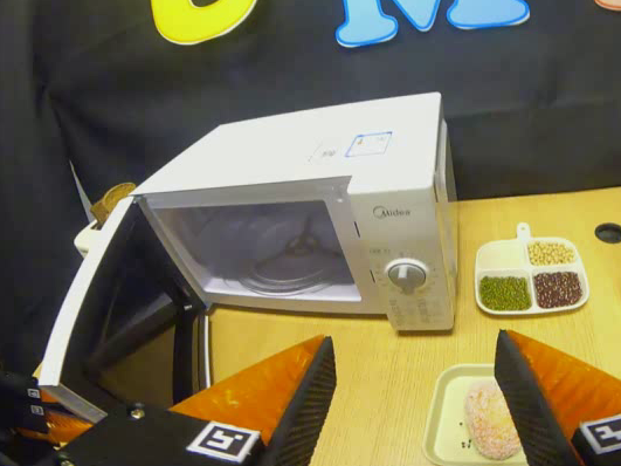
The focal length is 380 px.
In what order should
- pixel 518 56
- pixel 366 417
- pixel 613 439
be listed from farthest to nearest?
pixel 518 56 → pixel 366 417 → pixel 613 439

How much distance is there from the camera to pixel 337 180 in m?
0.339

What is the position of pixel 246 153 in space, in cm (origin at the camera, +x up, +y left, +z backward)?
(11.2, 8.6, -47.1)

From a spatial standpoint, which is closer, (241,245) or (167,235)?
(167,235)

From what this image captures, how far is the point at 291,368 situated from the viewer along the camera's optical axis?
13.0 cm

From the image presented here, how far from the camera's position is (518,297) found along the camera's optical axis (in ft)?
1.315

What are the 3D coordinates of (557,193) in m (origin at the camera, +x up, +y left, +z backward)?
(0.068, -0.427, -0.544)

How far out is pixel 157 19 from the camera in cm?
56.7

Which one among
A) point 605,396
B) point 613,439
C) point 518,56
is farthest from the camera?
point 518,56

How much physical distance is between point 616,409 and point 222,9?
0.710m

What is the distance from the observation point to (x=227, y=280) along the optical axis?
56.1cm

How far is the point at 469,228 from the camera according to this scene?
0.551m

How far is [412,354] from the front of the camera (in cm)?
40.8

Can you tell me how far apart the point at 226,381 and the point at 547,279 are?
1.417 ft

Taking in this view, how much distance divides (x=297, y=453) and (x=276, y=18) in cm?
63.6

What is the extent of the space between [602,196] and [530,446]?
616mm

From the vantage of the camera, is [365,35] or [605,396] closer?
[605,396]

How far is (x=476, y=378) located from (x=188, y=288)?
15.90 inches

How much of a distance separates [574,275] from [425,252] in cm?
23.8

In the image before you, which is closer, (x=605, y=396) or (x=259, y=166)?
(x=605, y=396)

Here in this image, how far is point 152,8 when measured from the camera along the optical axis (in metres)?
0.556

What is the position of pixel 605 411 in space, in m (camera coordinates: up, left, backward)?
(-0.062, -0.074, -0.068)

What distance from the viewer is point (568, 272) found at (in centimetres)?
39.5
